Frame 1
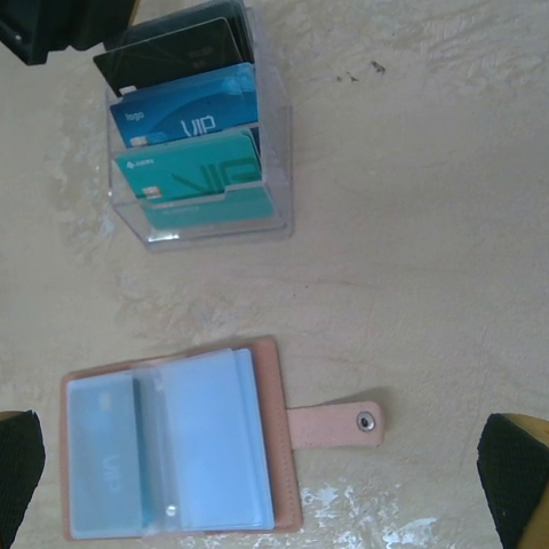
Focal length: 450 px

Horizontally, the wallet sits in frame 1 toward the left.
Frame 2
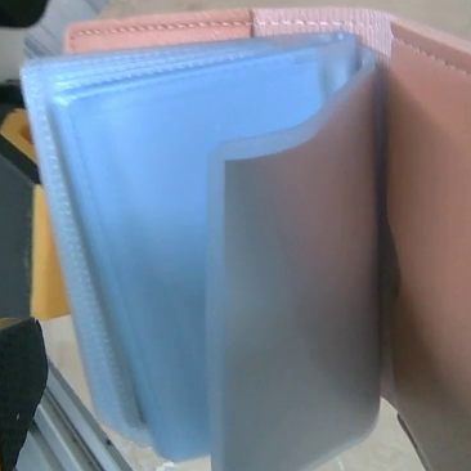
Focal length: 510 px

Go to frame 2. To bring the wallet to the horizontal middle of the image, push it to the left.
